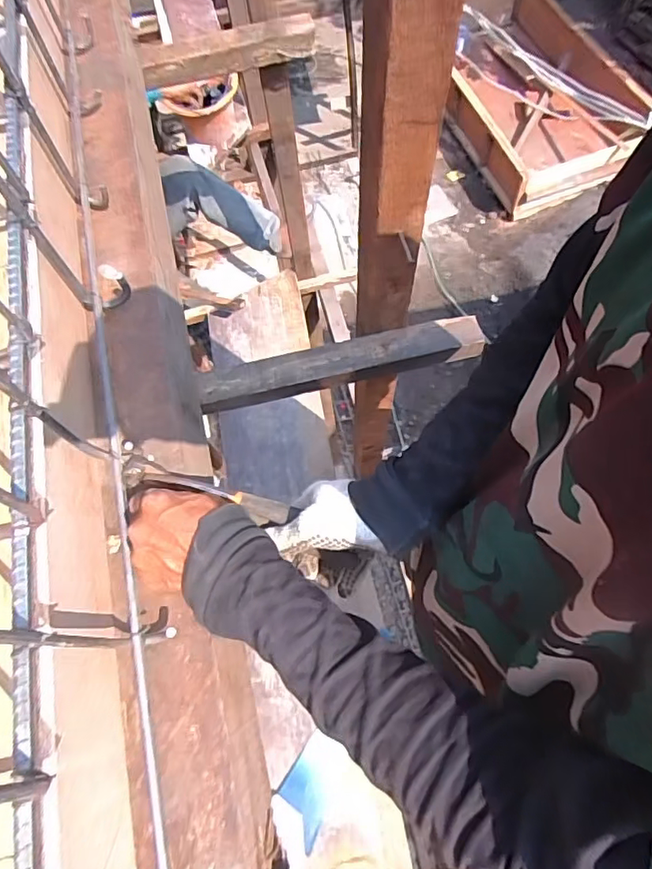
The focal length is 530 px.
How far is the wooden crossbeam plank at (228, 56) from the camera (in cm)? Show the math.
Endpoints: (142, 68), (316, 34)
Actual size ≈ 33.2 cm
Apparent size = √((316 − 142)² + (68 − 34)²) = 177 px
Depth = focal length × actual size ÷ apparent size = 530 × 33.2 ÷ 177 = 99.4 cm
